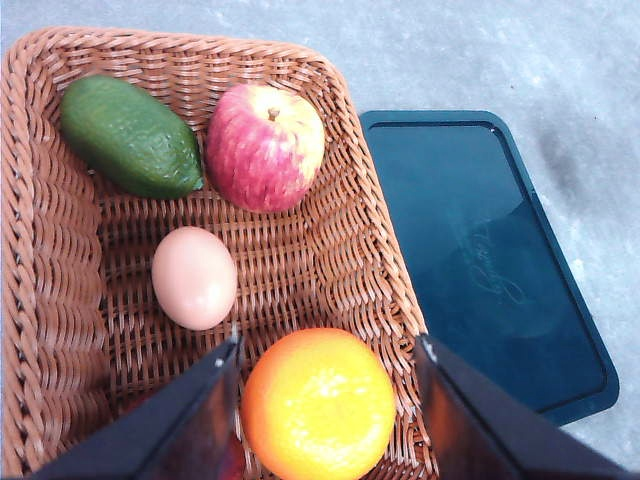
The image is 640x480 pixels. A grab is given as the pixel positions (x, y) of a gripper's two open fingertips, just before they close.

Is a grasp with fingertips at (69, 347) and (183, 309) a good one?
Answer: No

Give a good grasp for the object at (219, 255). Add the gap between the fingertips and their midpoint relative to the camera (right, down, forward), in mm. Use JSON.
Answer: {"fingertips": [[132, 299], [246, 275]], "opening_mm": 65, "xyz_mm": [-82, 28, 266]}

